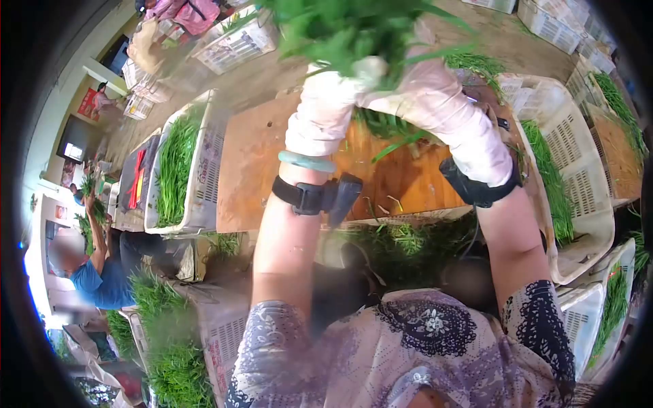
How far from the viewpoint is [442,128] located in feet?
0.550

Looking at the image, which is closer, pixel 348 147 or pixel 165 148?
pixel 348 147

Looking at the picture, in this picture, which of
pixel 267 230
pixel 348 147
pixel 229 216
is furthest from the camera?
pixel 229 216

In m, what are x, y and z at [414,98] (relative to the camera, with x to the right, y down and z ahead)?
(0.067, -0.094, 0.162)

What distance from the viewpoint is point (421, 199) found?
1.364ft

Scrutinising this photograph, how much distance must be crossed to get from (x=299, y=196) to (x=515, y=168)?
241mm

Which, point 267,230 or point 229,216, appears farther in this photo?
point 229,216

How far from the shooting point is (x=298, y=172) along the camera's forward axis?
0.223 metres

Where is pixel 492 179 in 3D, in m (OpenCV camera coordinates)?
(0.155, -0.026, 0.171)

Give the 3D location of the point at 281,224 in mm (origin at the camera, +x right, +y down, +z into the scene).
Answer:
(-68, 23, 235)

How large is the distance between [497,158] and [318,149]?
0.185 metres

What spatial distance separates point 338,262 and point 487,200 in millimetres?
641

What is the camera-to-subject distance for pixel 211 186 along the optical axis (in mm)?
778

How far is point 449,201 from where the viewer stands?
39.6cm

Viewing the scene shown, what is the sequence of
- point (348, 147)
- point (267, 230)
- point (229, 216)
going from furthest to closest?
point (229, 216) → point (348, 147) → point (267, 230)

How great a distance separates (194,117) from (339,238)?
2.907 ft

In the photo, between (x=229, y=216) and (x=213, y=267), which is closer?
(x=229, y=216)

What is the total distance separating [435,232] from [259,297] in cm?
61.5

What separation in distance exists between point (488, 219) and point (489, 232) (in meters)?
0.024

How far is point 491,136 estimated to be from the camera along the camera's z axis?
0.156m

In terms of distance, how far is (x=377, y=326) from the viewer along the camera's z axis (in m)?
0.227

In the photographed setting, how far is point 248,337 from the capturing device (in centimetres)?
17.8

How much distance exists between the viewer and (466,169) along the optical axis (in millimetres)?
188
